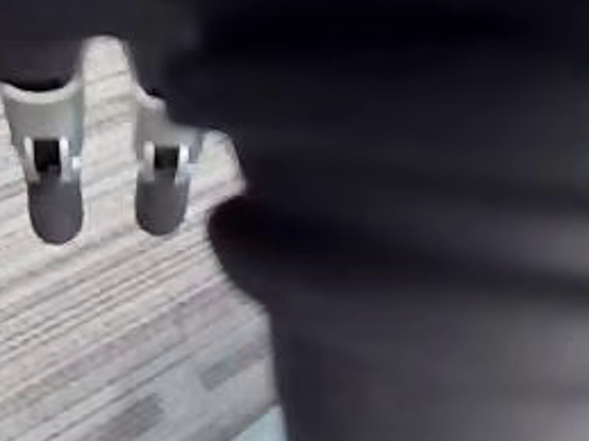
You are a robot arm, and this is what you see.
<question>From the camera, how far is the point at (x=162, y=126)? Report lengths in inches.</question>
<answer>about 7.0 inches</answer>
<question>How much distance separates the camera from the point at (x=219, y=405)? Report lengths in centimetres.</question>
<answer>about 63.8 centimetres</answer>
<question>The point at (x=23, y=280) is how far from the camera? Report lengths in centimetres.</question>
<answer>about 52.6 centimetres</answer>
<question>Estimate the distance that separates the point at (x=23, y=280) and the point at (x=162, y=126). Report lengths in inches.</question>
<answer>about 15.7 inches</answer>
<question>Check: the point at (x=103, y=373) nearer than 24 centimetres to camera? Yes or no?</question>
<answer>no</answer>
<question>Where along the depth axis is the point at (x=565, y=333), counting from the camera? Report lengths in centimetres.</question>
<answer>about 5.0 centimetres</answer>
